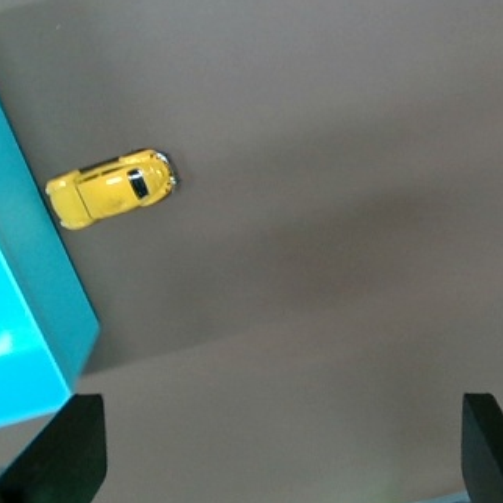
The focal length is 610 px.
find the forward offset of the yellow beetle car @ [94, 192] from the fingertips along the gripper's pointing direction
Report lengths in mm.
That'd be 336 mm.

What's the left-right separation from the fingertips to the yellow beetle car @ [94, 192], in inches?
Estimate: 7.1 in to the left.

